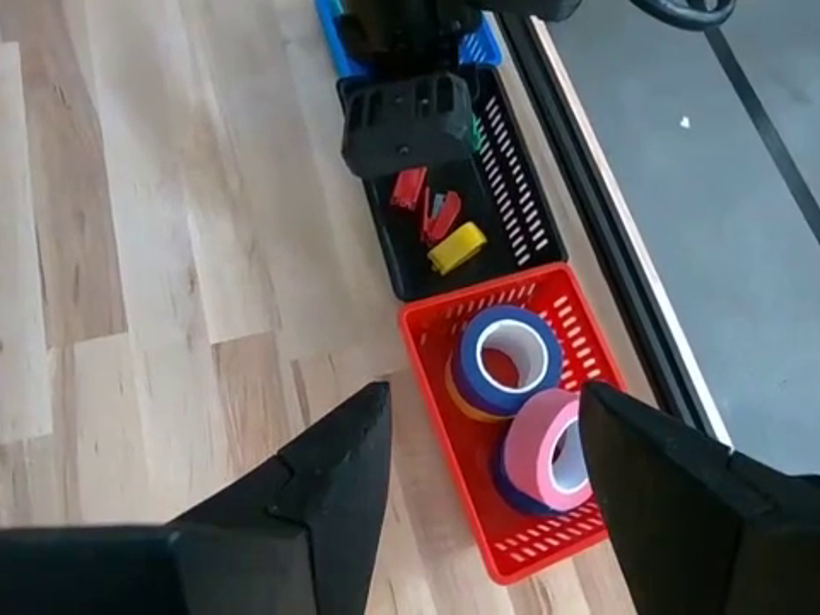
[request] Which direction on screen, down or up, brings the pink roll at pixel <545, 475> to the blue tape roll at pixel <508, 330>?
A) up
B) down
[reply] A)
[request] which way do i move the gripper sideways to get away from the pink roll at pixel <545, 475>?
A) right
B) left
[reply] B)
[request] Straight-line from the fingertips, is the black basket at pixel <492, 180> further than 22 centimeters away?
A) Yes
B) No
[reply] A)
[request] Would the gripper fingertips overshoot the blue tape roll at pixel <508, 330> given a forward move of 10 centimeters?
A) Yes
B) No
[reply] B)
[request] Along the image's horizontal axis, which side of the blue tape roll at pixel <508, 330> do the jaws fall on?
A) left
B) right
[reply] A)
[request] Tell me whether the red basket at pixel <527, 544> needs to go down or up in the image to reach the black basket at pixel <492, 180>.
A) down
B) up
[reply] B)
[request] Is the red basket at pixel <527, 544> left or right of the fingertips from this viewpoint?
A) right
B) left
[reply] A)
